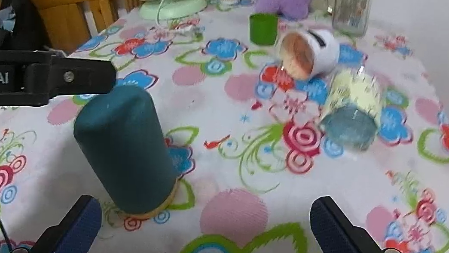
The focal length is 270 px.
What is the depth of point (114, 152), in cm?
17.0
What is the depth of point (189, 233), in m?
0.22
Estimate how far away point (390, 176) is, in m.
0.23
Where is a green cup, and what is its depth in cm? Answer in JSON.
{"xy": [263, 24], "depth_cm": 42.2}
